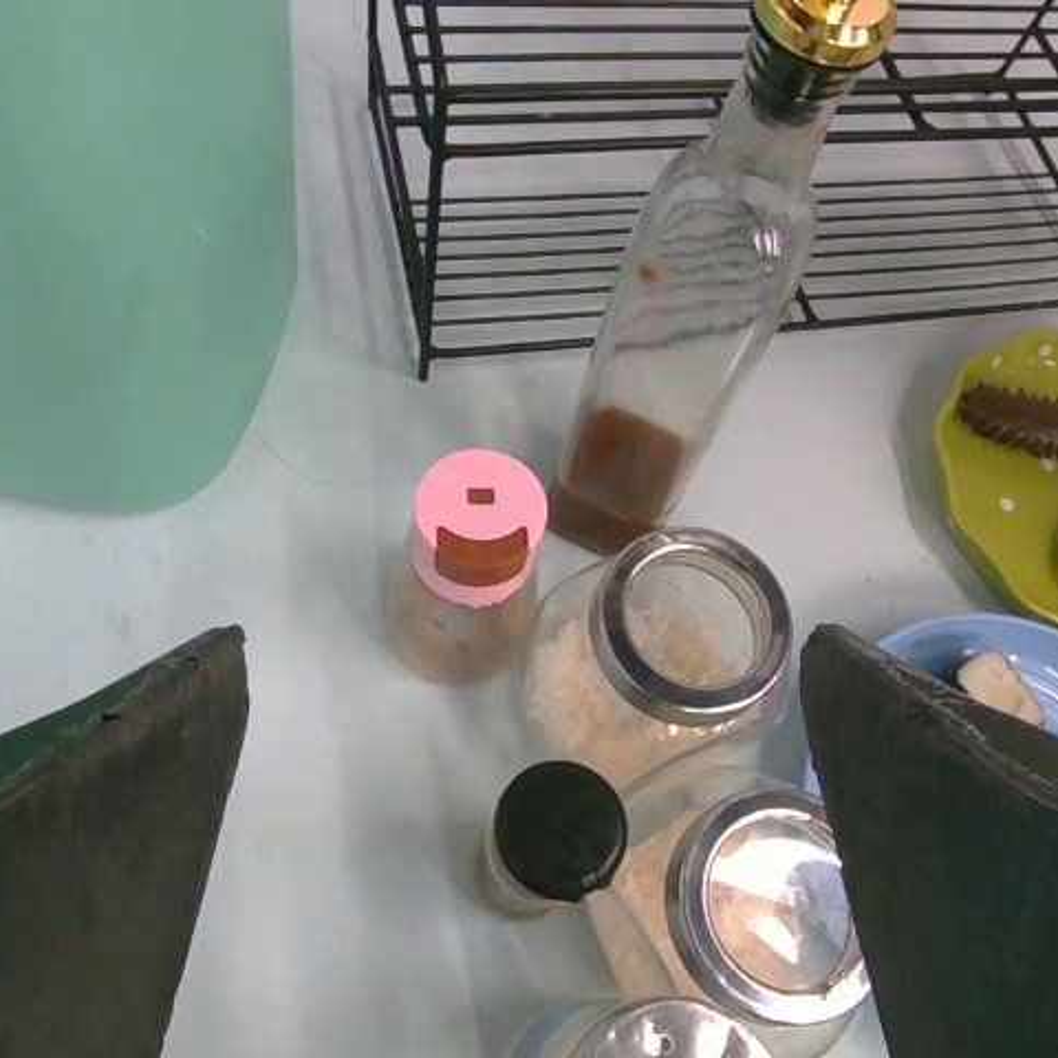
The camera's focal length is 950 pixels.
If y counts upward from the bottom of the image, does max(y of the black-capped vial, y of the pink-capped shaker) equal the y of the black-capped vial?
no
Suppose the image is rotated 180 degrees. Which of the black-capped vial or the pink-capped shaker would end up nearer the bottom edge?
the pink-capped shaker
